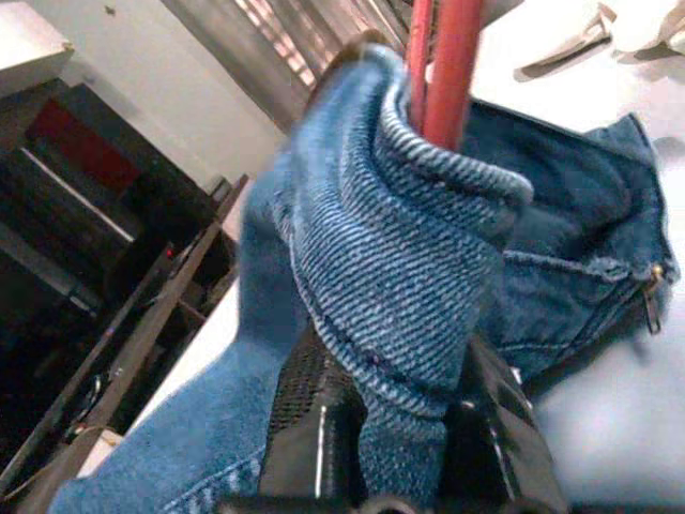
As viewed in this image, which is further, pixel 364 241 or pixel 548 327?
pixel 548 327

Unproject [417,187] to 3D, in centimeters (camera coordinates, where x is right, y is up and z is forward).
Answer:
(0.9, 0.9, 5.7)

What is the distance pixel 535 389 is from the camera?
8.62 inches

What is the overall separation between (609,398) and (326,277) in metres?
0.190

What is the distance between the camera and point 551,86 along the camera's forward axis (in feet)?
1.400

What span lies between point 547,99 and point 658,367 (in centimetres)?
30.8

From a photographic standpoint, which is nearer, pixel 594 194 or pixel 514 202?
pixel 514 202

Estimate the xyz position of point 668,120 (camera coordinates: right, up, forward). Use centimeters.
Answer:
(21.5, 9.1, 28.8)

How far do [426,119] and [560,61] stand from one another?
0.475 metres

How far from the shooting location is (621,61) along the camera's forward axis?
367 mm

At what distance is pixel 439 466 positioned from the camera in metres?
0.060

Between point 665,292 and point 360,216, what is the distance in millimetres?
202

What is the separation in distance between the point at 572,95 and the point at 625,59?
4.6 centimetres

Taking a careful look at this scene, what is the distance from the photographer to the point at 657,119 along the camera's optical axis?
29.5 cm

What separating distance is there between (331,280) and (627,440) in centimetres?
18.2

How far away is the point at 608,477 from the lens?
0.175 meters

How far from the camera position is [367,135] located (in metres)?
0.067

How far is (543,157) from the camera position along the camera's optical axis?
0.206 m

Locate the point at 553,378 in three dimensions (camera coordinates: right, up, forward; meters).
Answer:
(0.104, -0.061, 0.217)

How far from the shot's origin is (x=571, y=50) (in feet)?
1.393

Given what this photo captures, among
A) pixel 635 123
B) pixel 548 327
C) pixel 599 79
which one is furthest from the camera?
pixel 599 79

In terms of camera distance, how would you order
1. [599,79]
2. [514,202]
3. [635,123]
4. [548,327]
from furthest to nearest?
[599,79], [635,123], [548,327], [514,202]
